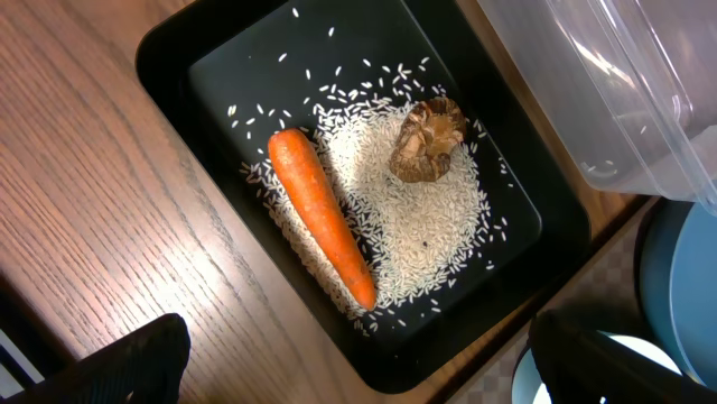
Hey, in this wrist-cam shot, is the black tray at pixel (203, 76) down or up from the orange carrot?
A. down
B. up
B

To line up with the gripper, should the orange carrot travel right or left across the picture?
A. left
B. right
B

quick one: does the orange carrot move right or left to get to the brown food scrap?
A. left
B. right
B

